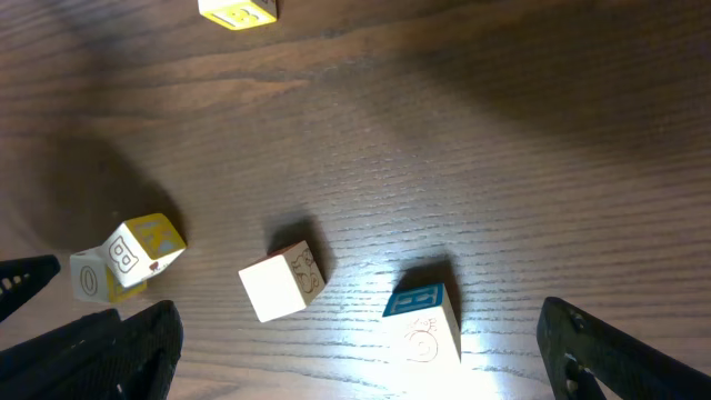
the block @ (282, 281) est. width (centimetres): 4.0
